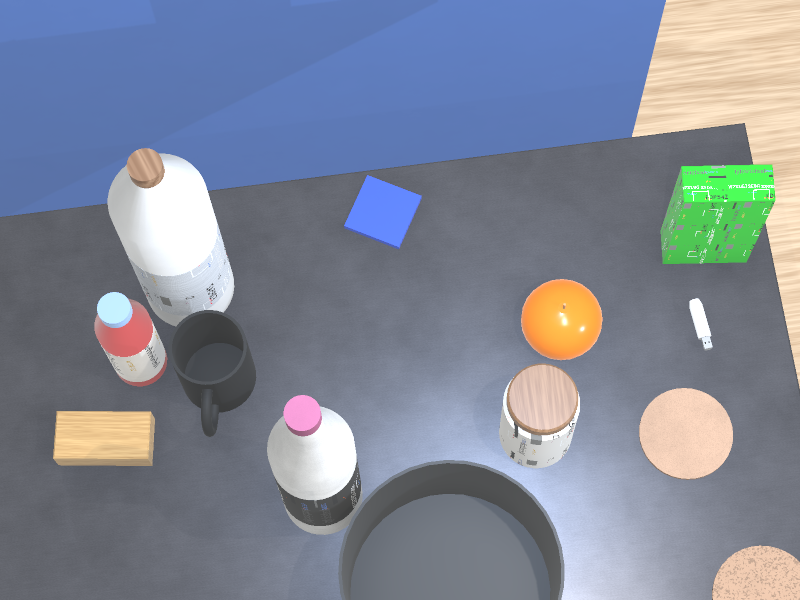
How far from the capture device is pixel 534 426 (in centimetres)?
166.5

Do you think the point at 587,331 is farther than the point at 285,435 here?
Yes

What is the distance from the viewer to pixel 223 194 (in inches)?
74.20

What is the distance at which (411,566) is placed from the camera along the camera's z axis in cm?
175.6

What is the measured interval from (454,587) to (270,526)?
0.18 metres

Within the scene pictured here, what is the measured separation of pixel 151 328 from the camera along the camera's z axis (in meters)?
1.73

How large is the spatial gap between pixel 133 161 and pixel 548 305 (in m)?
0.44

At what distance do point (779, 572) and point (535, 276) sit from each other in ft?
1.22

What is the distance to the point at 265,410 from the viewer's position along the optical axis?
1811 millimetres

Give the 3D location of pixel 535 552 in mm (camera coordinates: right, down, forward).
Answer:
(128, 239, 1758)

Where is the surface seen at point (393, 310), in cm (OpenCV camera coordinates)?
(-0.6, 1.0, 184.2)

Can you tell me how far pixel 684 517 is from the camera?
5.809ft

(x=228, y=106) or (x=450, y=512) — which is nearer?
(x=450, y=512)

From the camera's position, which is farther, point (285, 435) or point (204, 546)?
point (204, 546)

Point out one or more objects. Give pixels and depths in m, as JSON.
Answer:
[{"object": "plug", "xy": [700, 323], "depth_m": 1.819}]

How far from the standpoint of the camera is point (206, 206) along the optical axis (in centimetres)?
163.0

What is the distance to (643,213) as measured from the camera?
1871 mm

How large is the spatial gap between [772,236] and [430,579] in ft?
4.26
